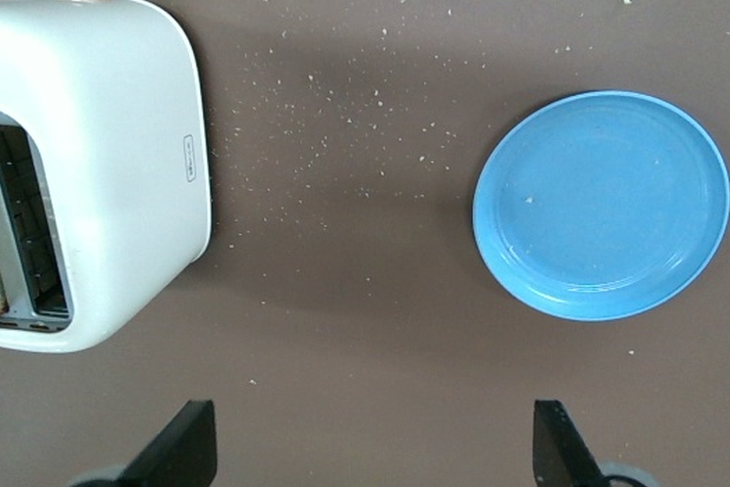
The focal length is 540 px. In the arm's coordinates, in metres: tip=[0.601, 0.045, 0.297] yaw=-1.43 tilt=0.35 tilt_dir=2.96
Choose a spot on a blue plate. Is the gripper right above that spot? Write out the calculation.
Blue plate: at (602, 198)
Going straight down, the gripper lands at: (438, 132)
Offset right in the image ≈ 0.134 m
Offset up in the image ≈ -0.051 m
Image right, in the arm's axes = (cos(yaw), sin(yaw)) = (cos(-1.43), sin(-1.43)) = (0.140, -0.990)
Image up, in the arm's axes = (-sin(yaw), cos(yaw)) = (0.990, 0.140)
Move = offset right × image right + offset up × image up = 0.134 × (0.140, -0.990) + (-0.051) × (0.990, 0.140) = (-0.032, -0.140) m
Target = tip + move = (0.601, 0.045) + (-0.032, -0.140) = (0.569, -0.095) m
Distance to move = √((-0.032)² + (-0.140)²) = 0.144 m
Lined up (within 0.02 m)? 0.144 ≥ 0.02, so no
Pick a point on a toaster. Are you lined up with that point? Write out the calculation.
Toaster: at (82, 124)
Going straight down, the gripper lands at: (438, 132)
Offset right in the image ≈ -0.195 m
Offset up in the image ≈ 0.046 m
Image right, in the arm's axes = (cos(yaw), sin(yaw)) = (cos(-1.43), sin(-1.43)) = (0.140, -0.990)
Image up, in the arm's axes = (-sin(yaw), cos(yaw)) = (0.990, 0.140)
Move = offset right × image right + offset up × image up = -0.195 × (0.140, -0.990) + 0.046 × (0.990, 0.140) = (0.018, 0.199) m
Target = tip + move = (0.601, 0.045) + (0.018, 0.199) = (0.619, 0.244) m
Distance to move = √(0.018² + 0.199²) = 0.200 m
Lined up (within 0.02 m)? 0.200 ≥ 0.02, so no
